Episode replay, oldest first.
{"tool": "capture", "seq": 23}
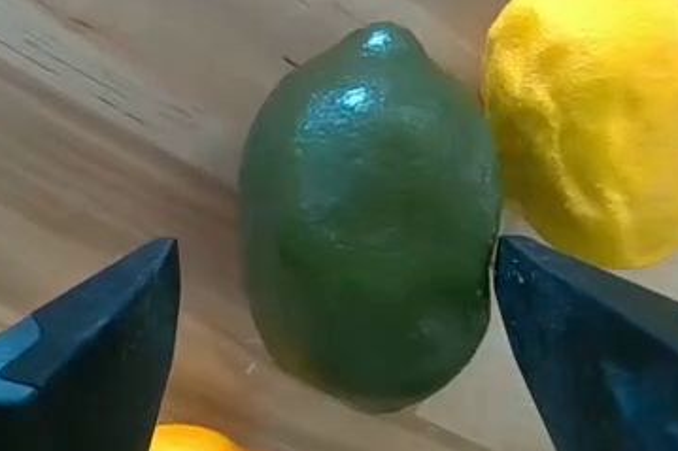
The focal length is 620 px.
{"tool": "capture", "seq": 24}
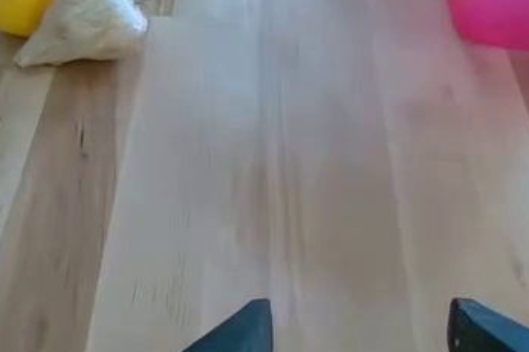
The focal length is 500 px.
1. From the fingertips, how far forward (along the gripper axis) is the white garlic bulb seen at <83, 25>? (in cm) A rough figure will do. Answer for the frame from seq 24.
~17 cm
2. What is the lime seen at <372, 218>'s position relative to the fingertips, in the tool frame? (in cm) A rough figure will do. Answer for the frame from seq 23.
right 0 cm, up 1 cm, back 0 cm
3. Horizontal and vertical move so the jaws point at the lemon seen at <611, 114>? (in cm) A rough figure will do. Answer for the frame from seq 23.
right 5 cm, up 2 cm
